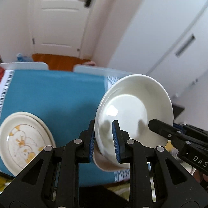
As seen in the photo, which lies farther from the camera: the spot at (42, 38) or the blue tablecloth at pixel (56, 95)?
the spot at (42, 38)
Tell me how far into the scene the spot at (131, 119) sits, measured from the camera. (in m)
~0.16 m
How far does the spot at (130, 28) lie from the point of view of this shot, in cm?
~35 cm
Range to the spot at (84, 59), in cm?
~138 cm
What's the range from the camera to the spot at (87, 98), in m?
~0.34 m
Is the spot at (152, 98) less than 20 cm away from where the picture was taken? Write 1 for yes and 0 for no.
1
